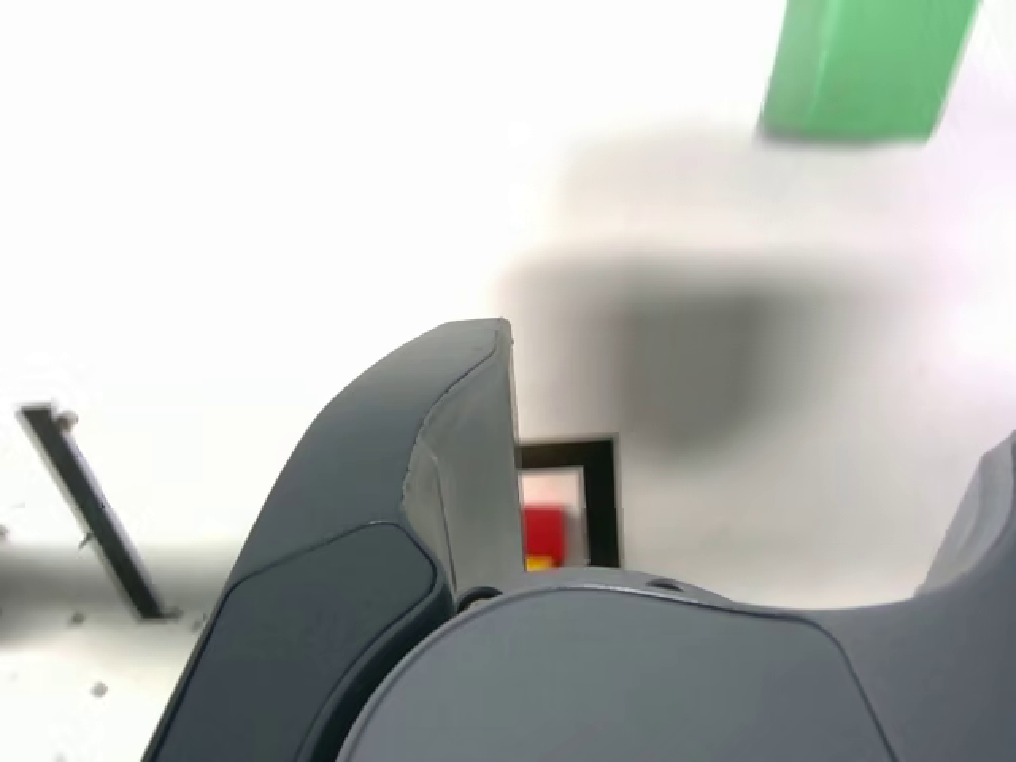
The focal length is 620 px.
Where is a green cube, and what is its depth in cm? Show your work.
Location: (865, 67)
Edge pixels: (772, 72), (956, 72)
Apparent size = 956 - 772 = 184 px
True size ≈ 5.2 cm
Distance from the camera = focal length · true size / apparent size = 620 · 5.2 / 184 = 17.5 cm
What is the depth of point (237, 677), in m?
0.061
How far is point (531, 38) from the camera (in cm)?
21.0
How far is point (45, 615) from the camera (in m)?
0.371
